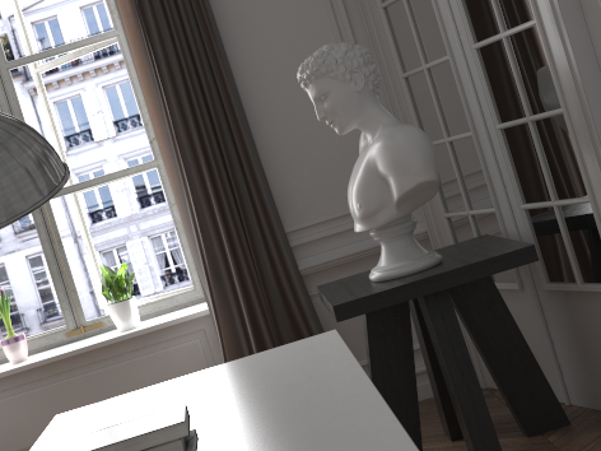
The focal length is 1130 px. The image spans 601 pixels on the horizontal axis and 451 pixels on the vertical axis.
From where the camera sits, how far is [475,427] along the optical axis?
4082 mm

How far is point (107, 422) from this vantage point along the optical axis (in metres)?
3.06

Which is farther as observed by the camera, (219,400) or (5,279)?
(5,279)

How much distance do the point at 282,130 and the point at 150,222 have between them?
370cm

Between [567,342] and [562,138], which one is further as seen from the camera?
[567,342]

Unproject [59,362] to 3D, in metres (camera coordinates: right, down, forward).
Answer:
(-1.24, 0.70, 5.74)

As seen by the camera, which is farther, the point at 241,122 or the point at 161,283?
the point at 161,283

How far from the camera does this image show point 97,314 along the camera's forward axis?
8.91 m

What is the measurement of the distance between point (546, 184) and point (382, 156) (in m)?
0.68

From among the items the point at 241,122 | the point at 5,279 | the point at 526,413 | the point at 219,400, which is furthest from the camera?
the point at 5,279

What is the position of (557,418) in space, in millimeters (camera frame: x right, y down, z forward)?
(983, 739, 4402)

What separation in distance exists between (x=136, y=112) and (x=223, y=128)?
3.76 m

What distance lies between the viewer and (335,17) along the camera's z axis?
5401 mm

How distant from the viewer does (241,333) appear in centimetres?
527

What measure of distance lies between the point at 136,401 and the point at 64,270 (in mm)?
2886

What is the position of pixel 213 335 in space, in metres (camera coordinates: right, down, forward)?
(-0.45, 0.56, 5.78)

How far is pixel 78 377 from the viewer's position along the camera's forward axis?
18.8 ft

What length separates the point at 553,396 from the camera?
440cm

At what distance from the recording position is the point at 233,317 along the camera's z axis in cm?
530

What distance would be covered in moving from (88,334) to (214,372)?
286 centimetres

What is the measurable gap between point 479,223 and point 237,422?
8.40 ft

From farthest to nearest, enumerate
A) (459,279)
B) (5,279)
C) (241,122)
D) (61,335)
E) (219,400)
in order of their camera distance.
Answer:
(5,279) > (61,335) > (241,122) > (459,279) > (219,400)

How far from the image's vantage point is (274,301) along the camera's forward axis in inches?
208
